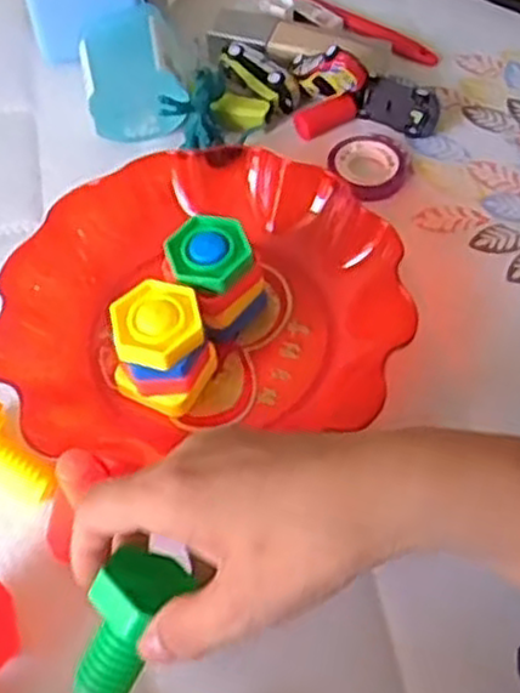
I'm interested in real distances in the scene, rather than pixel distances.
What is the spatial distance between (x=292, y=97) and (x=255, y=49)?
0.149ft

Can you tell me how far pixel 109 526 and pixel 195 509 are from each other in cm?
3.9

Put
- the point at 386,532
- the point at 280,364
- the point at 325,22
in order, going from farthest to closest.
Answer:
the point at 325,22
the point at 280,364
the point at 386,532

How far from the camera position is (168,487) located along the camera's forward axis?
300 millimetres

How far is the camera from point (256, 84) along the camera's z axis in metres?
0.550

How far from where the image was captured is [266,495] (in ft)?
0.958

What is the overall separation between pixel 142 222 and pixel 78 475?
16.9cm

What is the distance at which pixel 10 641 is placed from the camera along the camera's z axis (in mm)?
394

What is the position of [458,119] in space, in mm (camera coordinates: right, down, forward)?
(132, -150, 550)

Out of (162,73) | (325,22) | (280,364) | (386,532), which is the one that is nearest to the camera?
(386,532)

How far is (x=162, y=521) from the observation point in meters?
0.302

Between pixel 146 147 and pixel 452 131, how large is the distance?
0.656 feet

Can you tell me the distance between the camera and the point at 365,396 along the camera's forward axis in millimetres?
410

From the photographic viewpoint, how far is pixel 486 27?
2.103 ft

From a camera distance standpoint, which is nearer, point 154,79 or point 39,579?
point 39,579

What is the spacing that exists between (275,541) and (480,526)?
0.227 feet

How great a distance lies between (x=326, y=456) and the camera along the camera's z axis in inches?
11.79

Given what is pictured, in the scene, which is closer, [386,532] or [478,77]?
[386,532]

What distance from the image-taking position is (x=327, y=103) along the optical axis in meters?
0.549

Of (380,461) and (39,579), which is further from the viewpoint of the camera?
(39,579)

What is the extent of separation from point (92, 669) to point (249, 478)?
10.9 cm

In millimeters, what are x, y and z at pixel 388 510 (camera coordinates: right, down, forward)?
(43, 54, 289)

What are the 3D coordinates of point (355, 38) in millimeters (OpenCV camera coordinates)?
(64, -209, 562)
